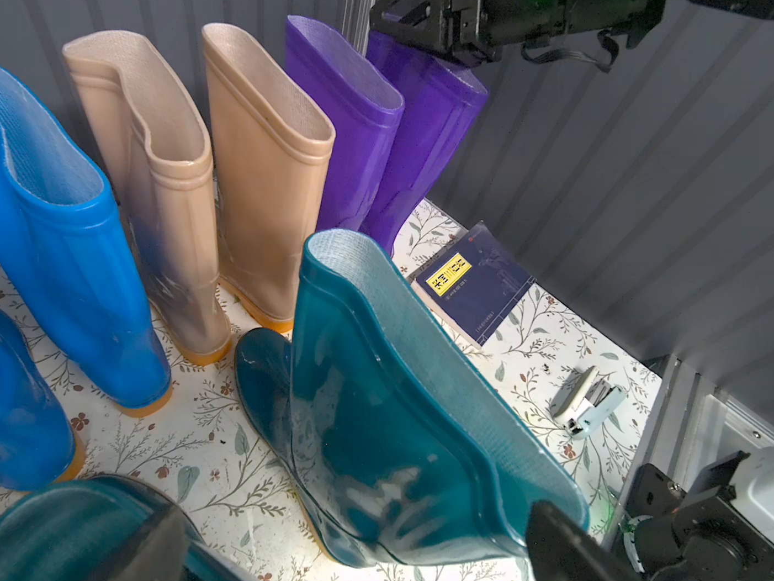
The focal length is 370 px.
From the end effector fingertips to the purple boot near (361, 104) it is 28.9 cm.
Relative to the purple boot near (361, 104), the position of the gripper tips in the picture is lower.
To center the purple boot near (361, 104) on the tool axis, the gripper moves 0.8 cm right and 9.1 cm up.
